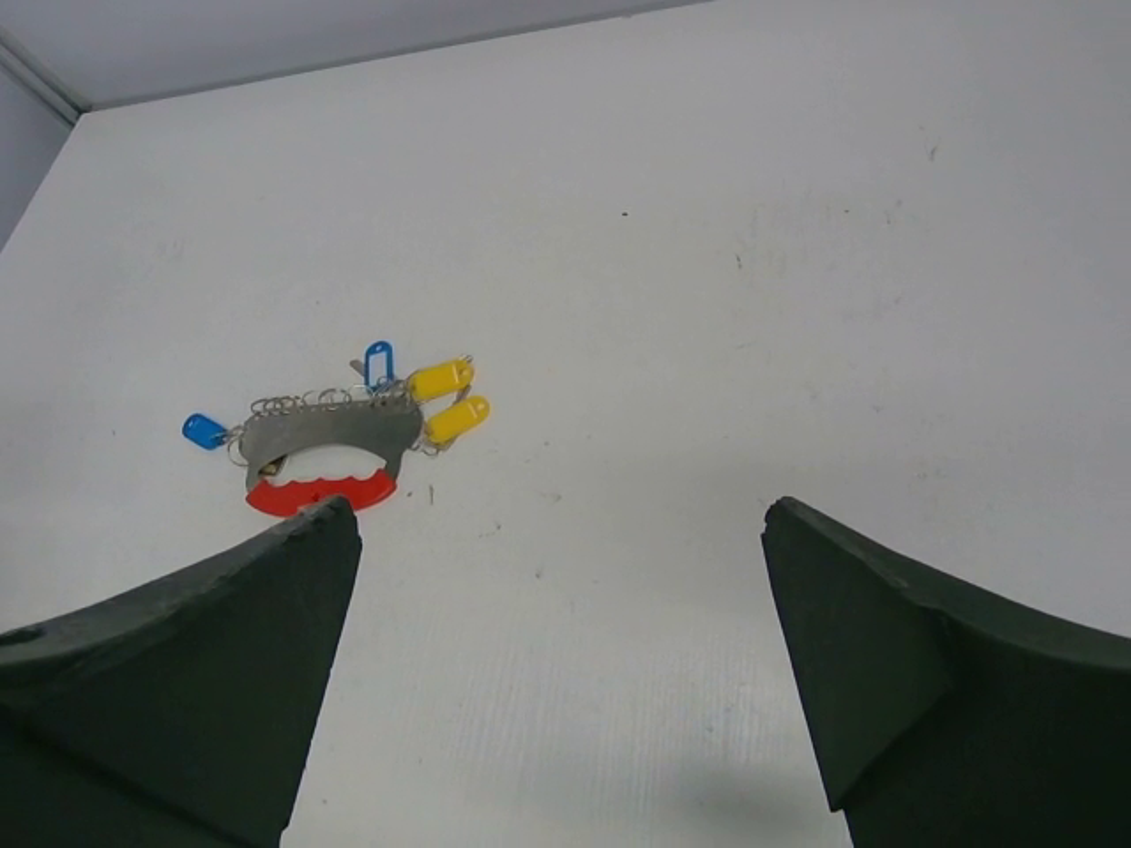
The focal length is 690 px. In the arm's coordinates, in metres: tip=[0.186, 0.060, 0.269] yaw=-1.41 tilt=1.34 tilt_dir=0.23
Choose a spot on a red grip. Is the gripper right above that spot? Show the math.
Red grip: at (280, 502)
Spot straight below the gripper: (696, 659)
Error right in the image ≈ -0.288 m
Error up in the image ≈ 0.118 m
Image right, in the arm's axes = (cos(yaw), sin(yaw)) = (cos(-1.41), sin(-1.41)) = (0.160, -0.987)
Image up, in the arm's axes = (-sin(yaw), cos(yaw)) = (0.987, 0.160)
Move = error right * image right + error up * image up = -0.288 * (0.160, -0.987) + 0.118 * (0.987, 0.160) = (0.070, 0.303) m
Target = tip + move = (0.186, 0.060) + (0.070, 0.303) = (0.256, 0.363) m
Length of the move = sqrt(0.070^2 + 0.303^2) = 0.311 m
Lined up (within 0.02 m)? 0.311 >= 0.02, so no
